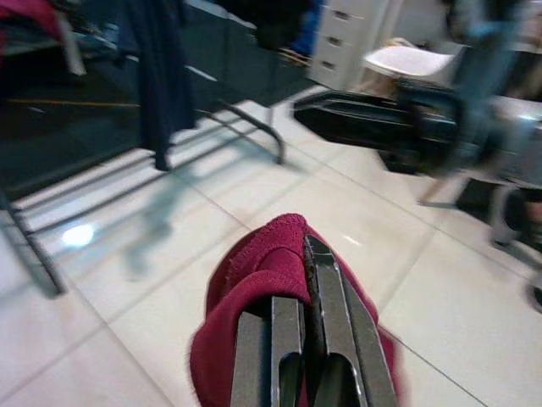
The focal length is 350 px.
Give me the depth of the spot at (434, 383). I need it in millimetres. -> 960 millimetres
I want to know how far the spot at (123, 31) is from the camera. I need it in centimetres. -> 83.6 centimetres
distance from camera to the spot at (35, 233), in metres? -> 1.078 metres
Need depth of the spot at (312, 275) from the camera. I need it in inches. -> 3.2 inches
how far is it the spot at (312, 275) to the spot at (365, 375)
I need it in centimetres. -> 2.5 centimetres
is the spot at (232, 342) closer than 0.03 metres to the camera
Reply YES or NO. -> NO
